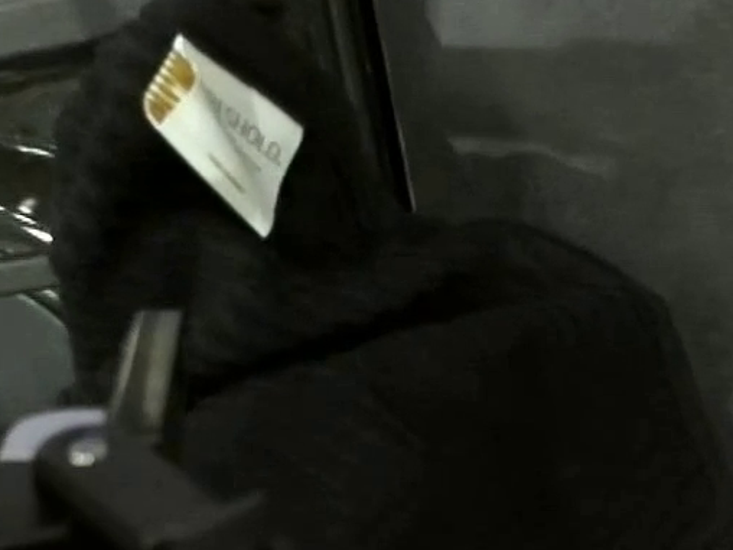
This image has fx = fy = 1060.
how far away is the white tag at <231, 136> from the camera in this shot
In cm, please. Reply in plain English. -> I'd estimate 22.7cm.
Identify the one closer to the camera: the surface at <371, 454> or the surface at <371, 54>. Reply in plain English. -> The closer one is the surface at <371, 454>.
How far away from the viewer does the surface at <194, 423> sit, in cm? Reply in plain English. -> Its depth is about 22.0cm.
Depth of the surface at <616, 300> from the viewer, in cm? Reply in plain English. -> About 27.0cm from the camera.
Who is nearer to the camera, the surface at <282, 95> or the surface at <691, 103>? Reply in plain English. -> Closer: the surface at <282, 95>
